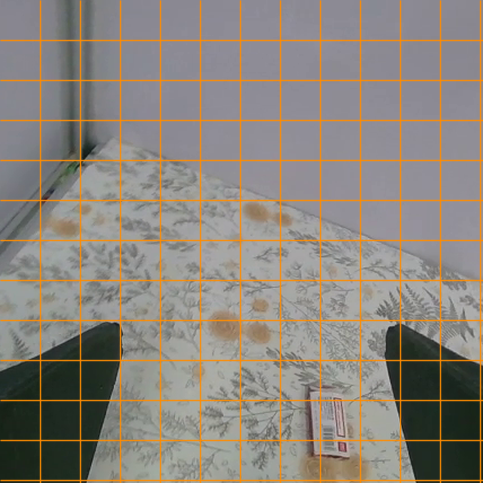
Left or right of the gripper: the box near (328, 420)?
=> Right.
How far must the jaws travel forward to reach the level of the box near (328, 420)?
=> Approximately 3.7 inches.
